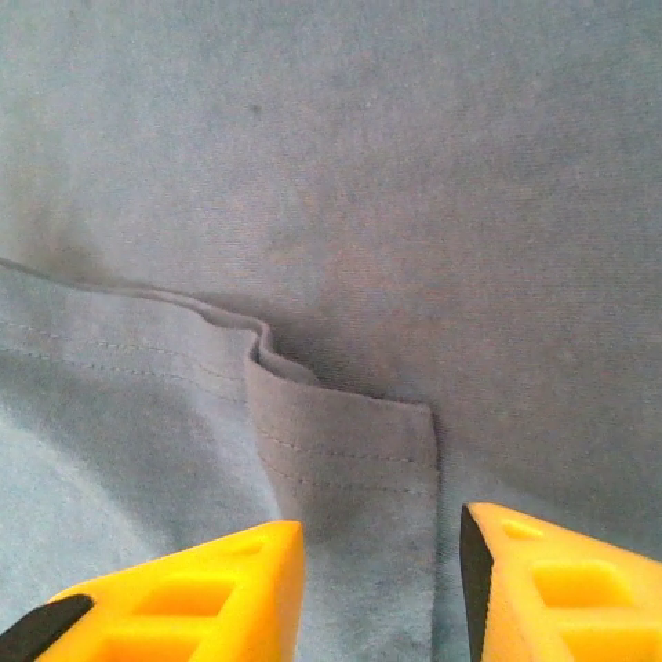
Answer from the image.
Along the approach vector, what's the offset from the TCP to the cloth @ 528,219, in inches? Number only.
1.0
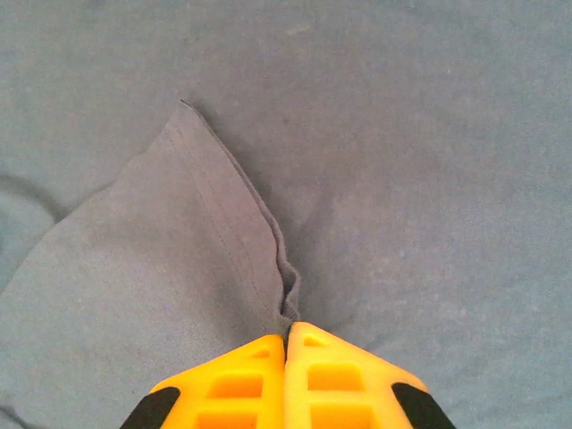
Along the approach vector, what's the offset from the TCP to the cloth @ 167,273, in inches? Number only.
2.9
